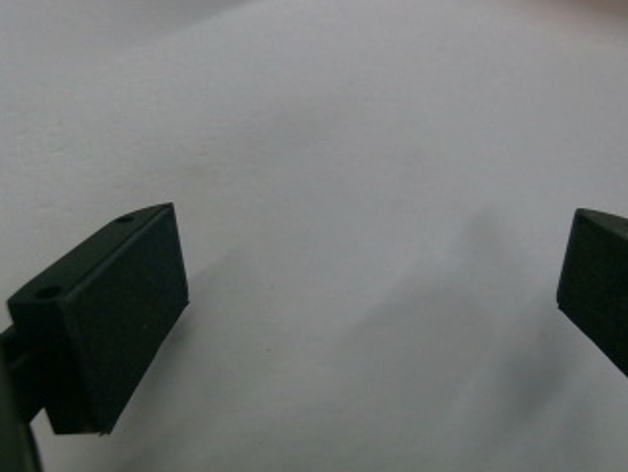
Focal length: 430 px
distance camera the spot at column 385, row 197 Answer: About 125 mm.
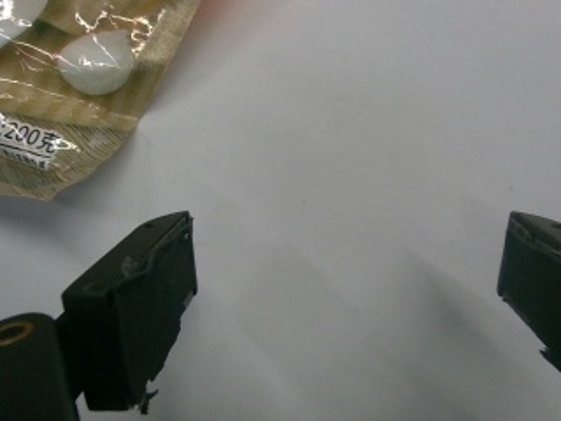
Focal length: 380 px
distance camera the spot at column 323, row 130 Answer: About 146 mm.
